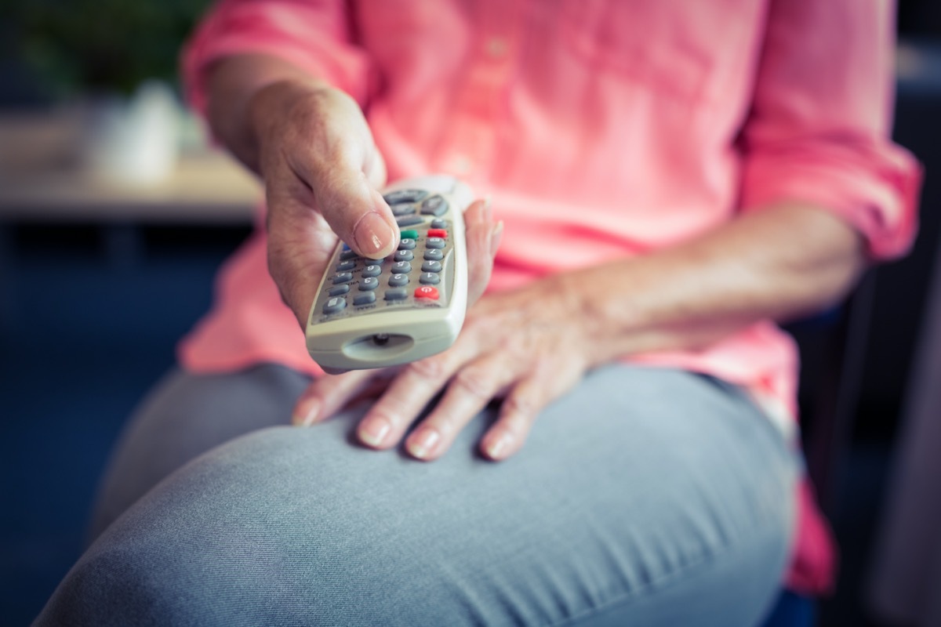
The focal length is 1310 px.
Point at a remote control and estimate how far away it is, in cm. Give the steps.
Pixel: (396, 284)
Opposite edges: (336, 371), (466, 186)
Size in pixels = sqrt((466 - 336)**2 + (371 - 186)**2) = 226 px
Physical size ~ 9.0 cm
Distance = focal length * physical size / size in pixels = 1310 * 9.0 / 226 = 52.2 cm
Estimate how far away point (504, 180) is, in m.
0.749
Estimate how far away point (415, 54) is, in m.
0.748
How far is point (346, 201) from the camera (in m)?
0.528
